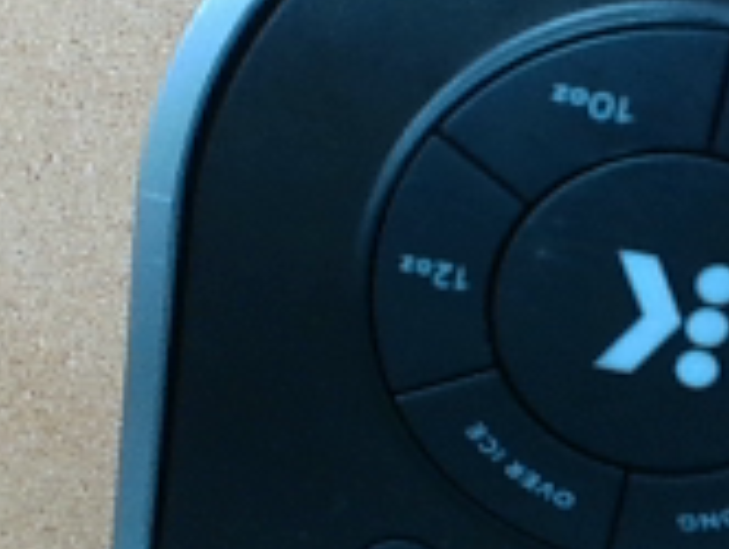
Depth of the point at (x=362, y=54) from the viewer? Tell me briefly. Looks like 139mm.
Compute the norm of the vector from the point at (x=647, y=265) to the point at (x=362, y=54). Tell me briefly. Best guess: 38mm.
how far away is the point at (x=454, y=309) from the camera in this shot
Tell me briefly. Roughly 149mm.
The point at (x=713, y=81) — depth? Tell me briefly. 133mm, roughly.
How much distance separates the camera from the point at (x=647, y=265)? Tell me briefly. I'd say 142mm.
